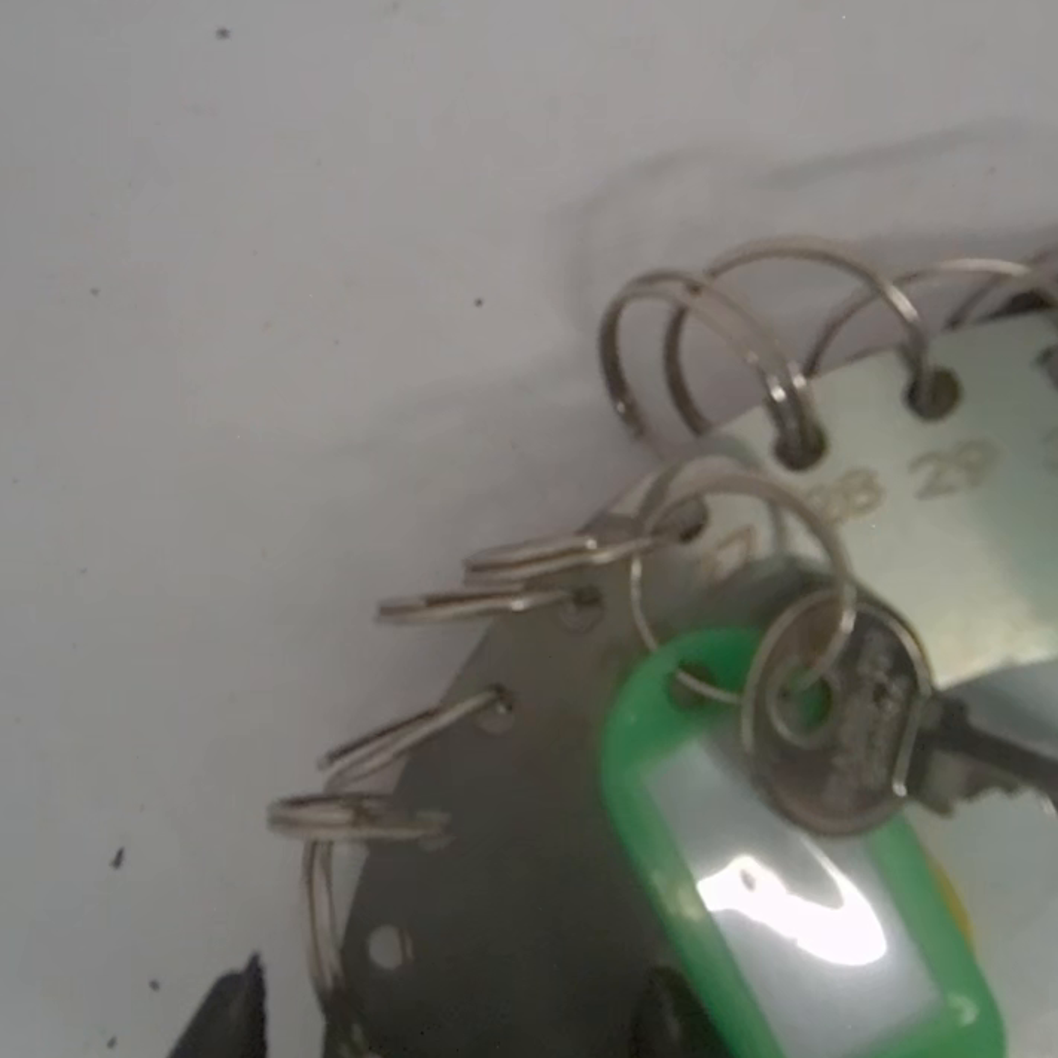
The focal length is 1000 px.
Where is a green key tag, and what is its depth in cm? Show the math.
Position in the image: (816, 930)
Edge pixels: (683, 968), (922, 849)
Apparent span = sqrt((922 - 683)^2 + (968 - 849)^2) = 267 px
True span: about 2.3 cm
Depth = focal length * true span / apparent span = 1000 * 2.3 / 267 = 8.6 cm
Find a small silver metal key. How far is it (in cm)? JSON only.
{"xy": [964, 764], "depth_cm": 8.7}
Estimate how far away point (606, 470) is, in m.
0.104
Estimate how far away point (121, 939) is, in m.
0.119
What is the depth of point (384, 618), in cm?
10.9
